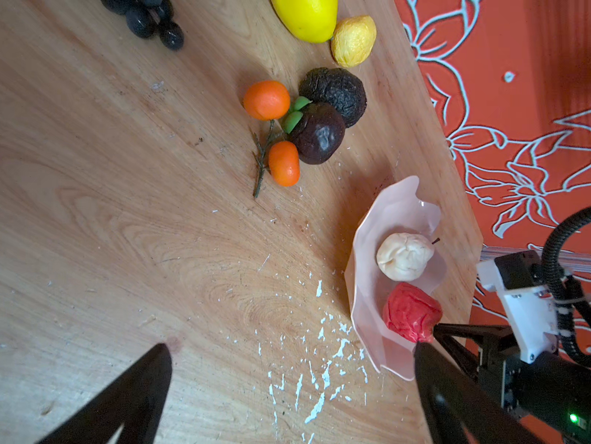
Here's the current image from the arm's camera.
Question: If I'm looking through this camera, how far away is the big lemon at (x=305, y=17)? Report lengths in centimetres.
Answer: 24.6 centimetres

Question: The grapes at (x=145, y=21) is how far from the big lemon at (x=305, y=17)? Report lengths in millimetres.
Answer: 151 millimetres

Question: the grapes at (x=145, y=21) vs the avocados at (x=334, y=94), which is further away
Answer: the avocados

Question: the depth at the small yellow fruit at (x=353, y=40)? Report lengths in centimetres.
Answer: 29.6 centimetres

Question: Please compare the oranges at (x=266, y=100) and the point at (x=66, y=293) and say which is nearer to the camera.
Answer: the point at (x=66, y=293)

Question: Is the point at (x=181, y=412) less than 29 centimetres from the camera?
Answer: yes

